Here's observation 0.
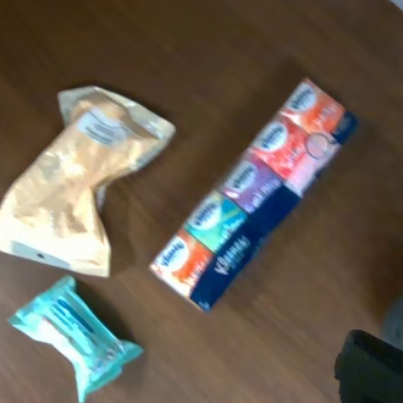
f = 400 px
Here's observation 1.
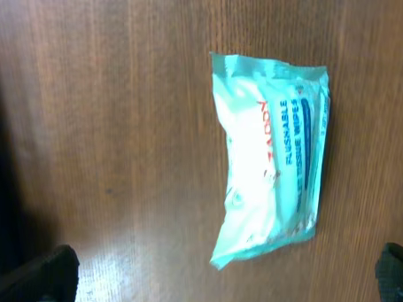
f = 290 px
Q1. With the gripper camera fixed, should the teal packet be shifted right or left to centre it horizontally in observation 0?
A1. right

